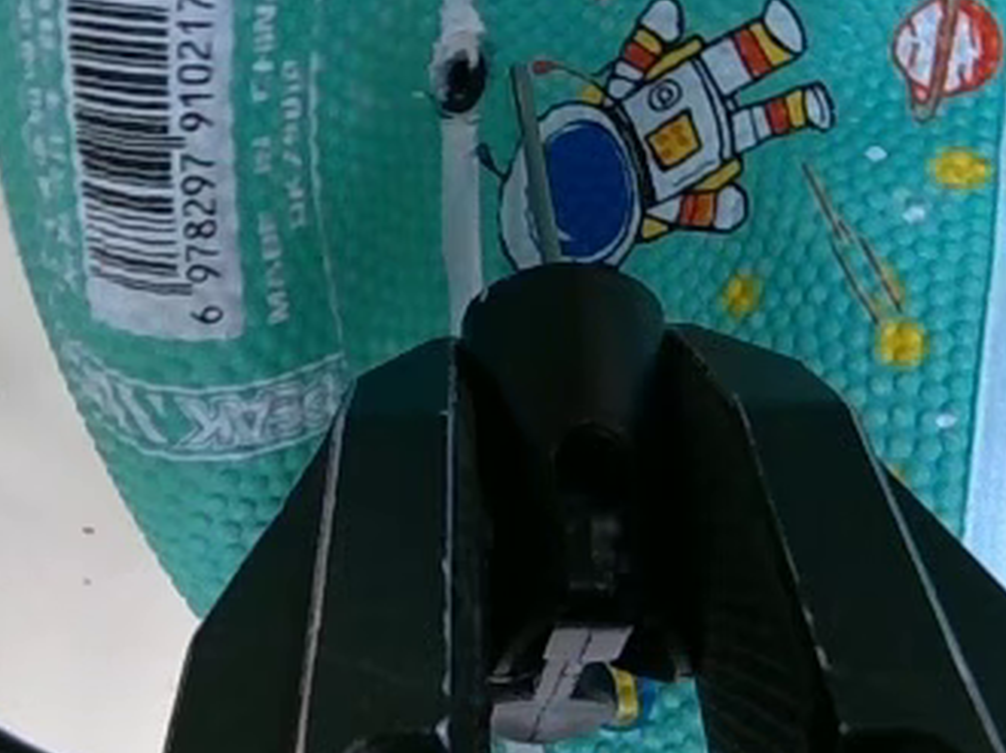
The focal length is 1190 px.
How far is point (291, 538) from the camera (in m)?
0.07
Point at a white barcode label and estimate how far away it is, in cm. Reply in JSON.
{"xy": [147, 16], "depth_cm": 9.2}
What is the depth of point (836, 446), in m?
0.08
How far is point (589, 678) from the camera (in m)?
0.09
